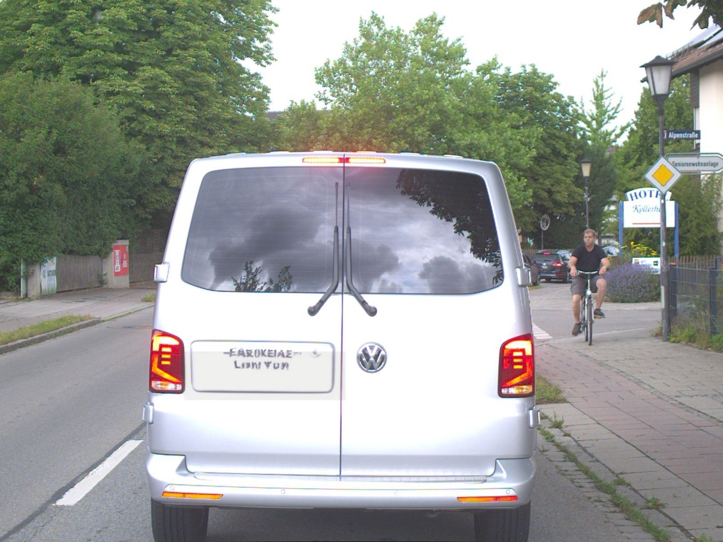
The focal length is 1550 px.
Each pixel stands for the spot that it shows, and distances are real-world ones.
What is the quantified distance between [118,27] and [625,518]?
145ft

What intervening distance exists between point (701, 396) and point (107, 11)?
131 ft

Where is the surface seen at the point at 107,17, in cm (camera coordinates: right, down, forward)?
(-852, -846, 5181)

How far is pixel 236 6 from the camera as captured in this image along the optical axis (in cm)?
5493

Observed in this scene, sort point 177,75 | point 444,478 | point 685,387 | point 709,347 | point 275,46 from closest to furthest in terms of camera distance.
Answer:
point 444,478, point 685,387, point 709,347, point 177,75, point 275,46

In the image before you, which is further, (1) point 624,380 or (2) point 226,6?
(2) point 226,6

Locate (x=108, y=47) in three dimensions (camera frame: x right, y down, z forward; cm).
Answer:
(-835, -733, 5089)

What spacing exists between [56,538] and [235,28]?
158 ft

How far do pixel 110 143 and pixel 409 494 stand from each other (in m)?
33.8

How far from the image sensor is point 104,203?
4614 cm

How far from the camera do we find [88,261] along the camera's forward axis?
148 feet

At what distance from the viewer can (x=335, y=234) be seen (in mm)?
6890

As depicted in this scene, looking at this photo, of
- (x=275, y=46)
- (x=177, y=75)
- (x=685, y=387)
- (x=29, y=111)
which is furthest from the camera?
(x=275, y=46)

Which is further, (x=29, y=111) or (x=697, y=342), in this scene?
(x=29, y=111)

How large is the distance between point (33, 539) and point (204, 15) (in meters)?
45.6

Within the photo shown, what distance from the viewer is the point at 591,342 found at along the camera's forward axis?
954 inches

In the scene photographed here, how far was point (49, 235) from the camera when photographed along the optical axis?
3956cm

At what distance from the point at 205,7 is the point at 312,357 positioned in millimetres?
47006

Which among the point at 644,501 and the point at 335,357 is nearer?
the point at 335,357

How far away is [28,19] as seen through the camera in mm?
52895

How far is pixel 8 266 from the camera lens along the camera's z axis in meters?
39.6

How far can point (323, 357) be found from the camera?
22.9ft

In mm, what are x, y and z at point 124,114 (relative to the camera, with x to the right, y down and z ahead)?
(-7309, -4779, 47654)
